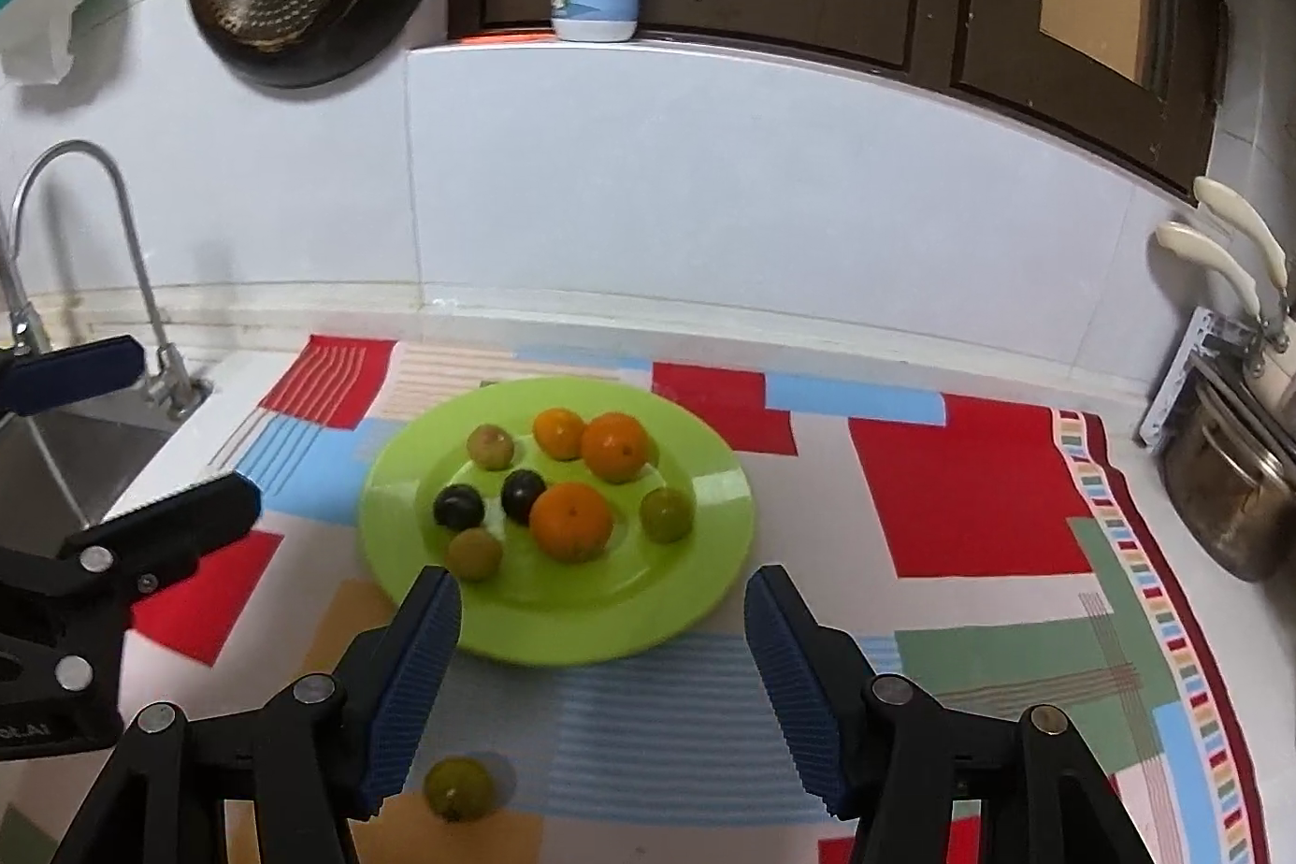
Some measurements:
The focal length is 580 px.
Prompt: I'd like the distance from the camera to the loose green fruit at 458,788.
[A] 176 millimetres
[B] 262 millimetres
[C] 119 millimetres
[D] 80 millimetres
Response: A

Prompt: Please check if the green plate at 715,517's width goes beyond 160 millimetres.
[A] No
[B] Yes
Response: B

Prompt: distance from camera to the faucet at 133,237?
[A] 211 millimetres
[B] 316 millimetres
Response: B

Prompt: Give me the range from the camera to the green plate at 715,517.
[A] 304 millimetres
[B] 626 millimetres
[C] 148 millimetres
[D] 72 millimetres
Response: A

